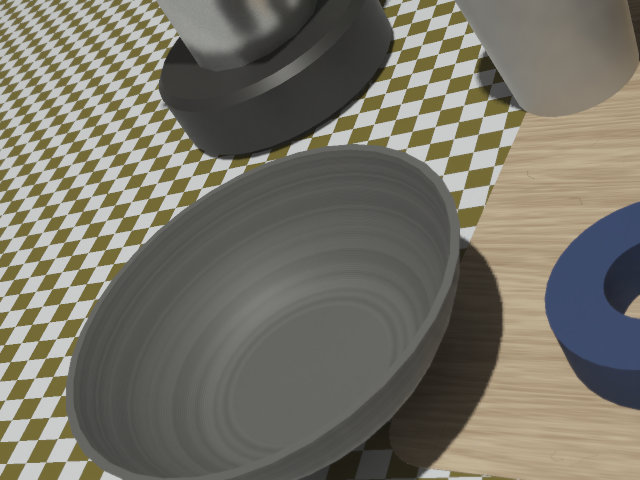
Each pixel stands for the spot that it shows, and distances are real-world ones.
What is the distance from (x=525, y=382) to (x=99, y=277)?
9.09 inches

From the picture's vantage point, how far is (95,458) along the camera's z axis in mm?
334

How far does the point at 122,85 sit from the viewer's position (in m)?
0.64

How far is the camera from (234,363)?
400 mm

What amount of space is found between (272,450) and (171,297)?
80 millimetres

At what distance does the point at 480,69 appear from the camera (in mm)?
471

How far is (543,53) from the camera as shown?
39.8 cm

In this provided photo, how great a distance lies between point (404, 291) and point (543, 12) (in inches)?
4.34

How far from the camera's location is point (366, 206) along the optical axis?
1.294ft

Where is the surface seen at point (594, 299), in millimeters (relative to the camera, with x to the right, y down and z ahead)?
(81, 18, 320)

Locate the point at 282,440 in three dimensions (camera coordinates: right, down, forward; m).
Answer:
(-0.012, 0.067, 0.361)

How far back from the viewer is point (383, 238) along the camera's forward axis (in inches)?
15.37

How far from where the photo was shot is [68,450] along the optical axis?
41.7 cm

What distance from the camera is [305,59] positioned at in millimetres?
479

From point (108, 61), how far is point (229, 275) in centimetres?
29.9

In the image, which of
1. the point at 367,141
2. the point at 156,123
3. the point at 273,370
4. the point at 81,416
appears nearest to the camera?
the point at 81,416

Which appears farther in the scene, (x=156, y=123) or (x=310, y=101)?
(x=156, y=123)

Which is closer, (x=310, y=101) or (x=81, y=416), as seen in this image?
(x=81, y=416)

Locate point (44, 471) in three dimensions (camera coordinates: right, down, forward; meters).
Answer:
(-0.105, 0.088, 0.415)

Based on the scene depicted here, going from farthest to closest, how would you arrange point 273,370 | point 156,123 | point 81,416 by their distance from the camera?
point 156,123 > point 273,370 > point 81,416

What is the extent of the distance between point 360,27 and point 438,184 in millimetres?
163

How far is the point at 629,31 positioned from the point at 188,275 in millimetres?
190

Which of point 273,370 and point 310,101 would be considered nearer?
point 273,370
